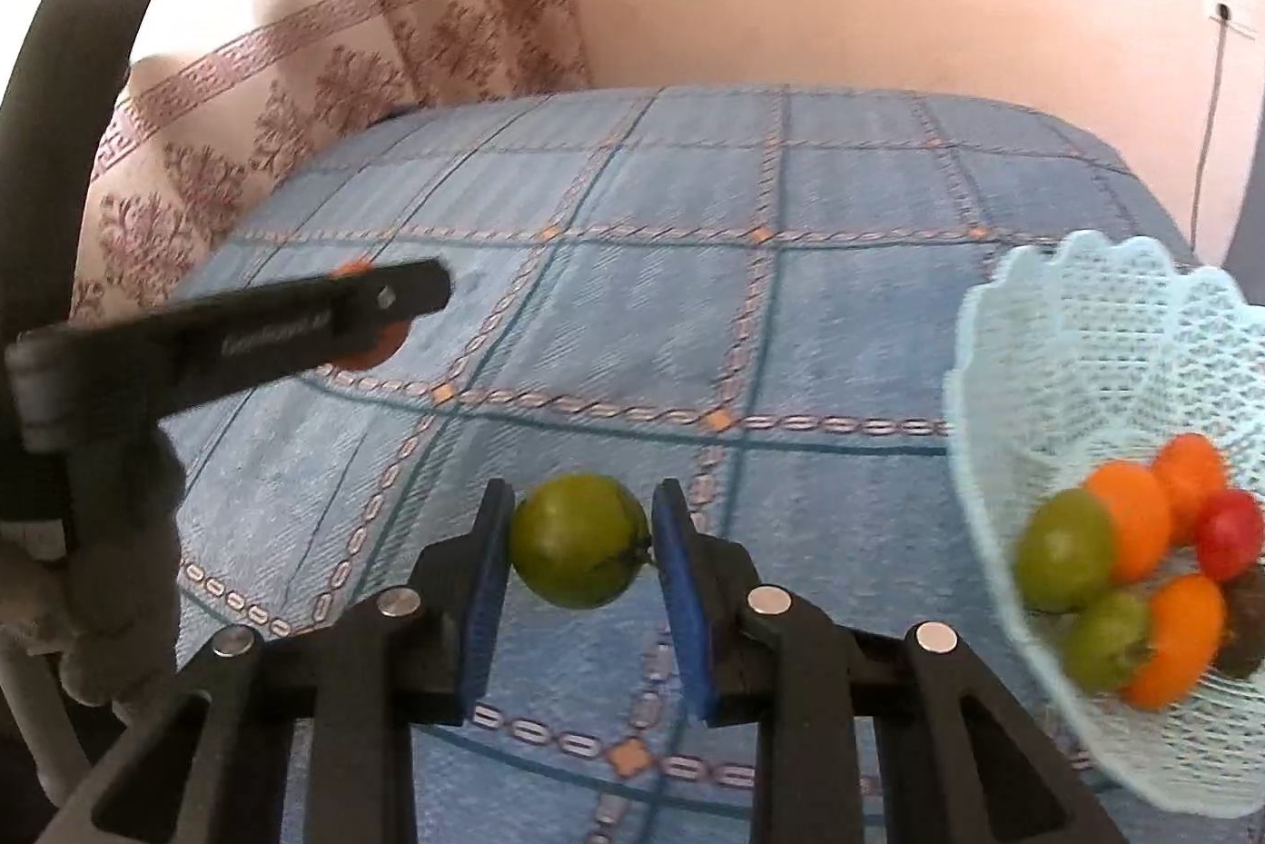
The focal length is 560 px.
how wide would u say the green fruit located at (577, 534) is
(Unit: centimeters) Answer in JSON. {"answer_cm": 2.8}
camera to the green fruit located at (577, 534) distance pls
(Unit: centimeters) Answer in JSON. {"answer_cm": 10.4}
